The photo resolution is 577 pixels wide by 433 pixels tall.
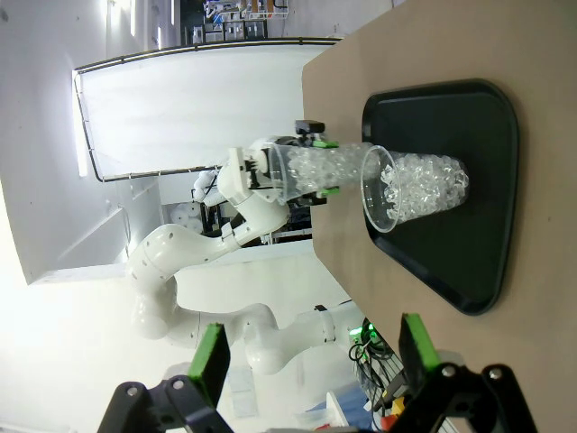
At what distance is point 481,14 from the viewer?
25.1cm

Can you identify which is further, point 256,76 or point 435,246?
point 256,76

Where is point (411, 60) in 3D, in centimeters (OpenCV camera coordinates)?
(20.0, -25.3, 42.9)

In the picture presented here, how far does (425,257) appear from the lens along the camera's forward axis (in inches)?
18.06

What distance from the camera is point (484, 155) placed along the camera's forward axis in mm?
308

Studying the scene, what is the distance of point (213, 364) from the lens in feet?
0.398

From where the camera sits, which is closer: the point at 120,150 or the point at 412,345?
the point at 412,345

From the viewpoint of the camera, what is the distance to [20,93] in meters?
2.113

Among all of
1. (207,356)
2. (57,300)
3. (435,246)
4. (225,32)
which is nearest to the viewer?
(207,356)

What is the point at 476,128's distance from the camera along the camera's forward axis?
0.318 meters

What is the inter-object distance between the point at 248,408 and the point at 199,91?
183.4 cm

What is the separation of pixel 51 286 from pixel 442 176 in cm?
137.2

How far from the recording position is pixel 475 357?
37.2cm

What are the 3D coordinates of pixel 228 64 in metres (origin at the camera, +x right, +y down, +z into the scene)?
(-0.335, -1.052, 1.939)

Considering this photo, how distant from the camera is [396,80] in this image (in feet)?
1.616

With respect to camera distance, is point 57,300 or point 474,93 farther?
point 57,300

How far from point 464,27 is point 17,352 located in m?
1.866

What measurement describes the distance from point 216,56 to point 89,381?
6.479ft

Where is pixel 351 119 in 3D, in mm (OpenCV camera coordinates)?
(157, -239, 693)

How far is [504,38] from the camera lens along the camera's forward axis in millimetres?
233

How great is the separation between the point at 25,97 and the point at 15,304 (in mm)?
2216

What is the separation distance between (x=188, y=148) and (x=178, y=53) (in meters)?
0.643

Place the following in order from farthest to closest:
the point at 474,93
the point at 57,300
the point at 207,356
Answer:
the point at 57,300, the point at 474,93, the point at 207,356
